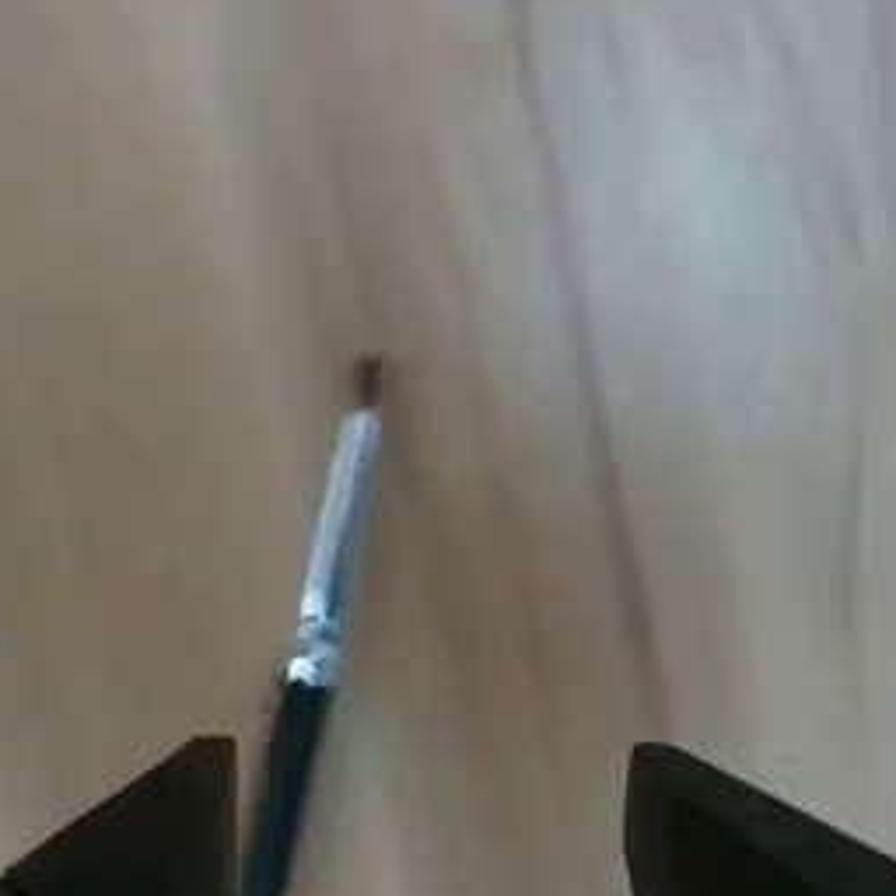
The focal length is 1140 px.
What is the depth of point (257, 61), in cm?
11.4
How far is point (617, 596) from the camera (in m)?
0.13
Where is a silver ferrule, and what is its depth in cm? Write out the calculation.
Pixel: (330, 575)
Edges: (309, 685), (359, 410)
Size in the image = sqrt((359 - 309)^2 + (685 - 410)^2) = 280 px
Physical size: about 3.1 cm
Depth = focal length * physical size / size in the image = 1140 * 3.1 / 280 = 12.6 cm
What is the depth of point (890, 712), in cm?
12.8
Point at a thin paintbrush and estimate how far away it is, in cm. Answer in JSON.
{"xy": [313, 670], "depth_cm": 12.8}
